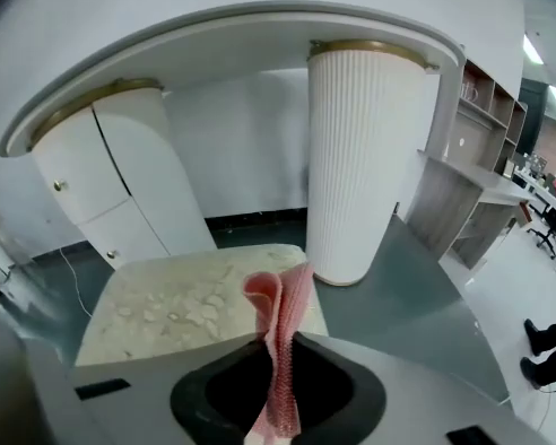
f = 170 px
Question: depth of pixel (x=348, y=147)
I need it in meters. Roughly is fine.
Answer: about 0.37 m

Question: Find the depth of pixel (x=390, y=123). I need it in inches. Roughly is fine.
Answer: about 12 in

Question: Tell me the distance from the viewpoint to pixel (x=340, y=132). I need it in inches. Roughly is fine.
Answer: about 14 in

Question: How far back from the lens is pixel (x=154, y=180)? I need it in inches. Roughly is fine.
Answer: about 15 in

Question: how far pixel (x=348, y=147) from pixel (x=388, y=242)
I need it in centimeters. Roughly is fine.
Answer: about 70 cm

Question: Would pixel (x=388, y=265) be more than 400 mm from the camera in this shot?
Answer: yes

